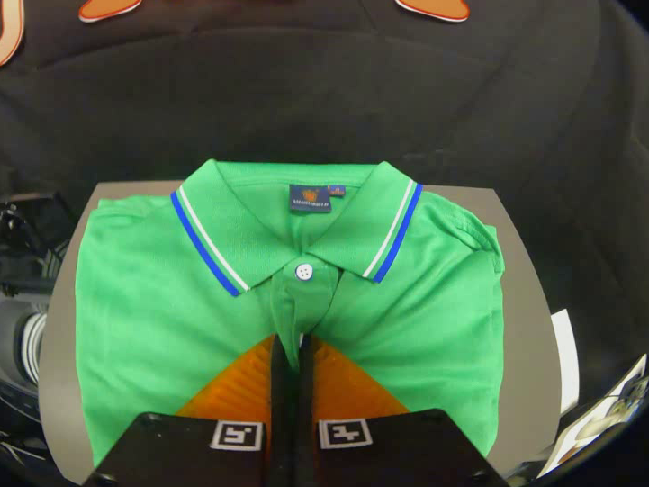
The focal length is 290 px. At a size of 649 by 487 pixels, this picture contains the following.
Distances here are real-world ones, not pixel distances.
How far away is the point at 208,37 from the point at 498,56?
60.9cm

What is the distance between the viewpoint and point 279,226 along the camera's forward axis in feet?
0.594

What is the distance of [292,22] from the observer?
1.138ft

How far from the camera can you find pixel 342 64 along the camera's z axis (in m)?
0.441

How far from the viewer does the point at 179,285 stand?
0.496 ft

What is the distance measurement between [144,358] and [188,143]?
566 mm

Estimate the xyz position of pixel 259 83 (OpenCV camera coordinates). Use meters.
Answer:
(-0.114, -0.342, 0.453)

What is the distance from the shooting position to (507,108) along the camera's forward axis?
0.561m

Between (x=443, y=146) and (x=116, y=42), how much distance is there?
2.591ft

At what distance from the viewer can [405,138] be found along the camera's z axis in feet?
2.079

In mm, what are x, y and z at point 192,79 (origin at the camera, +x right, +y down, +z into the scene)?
(-238, -345, 411)

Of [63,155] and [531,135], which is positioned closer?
[63,155]

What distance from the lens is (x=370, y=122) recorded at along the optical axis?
0.582 metres

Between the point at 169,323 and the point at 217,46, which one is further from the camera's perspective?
the point at 217,46

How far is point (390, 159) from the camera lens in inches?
27.22

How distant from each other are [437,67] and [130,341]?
0.677m

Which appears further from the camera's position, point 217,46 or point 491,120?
point 491,120

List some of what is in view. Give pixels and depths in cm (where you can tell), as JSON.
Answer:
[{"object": "square black-and-white coded marker", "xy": [237, 435]}, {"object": "grey table", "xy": [523, 315]}, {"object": "green polo shirt", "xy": [140, 324], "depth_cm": 13.4}, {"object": "small dark neck label", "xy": [310, 198]}]
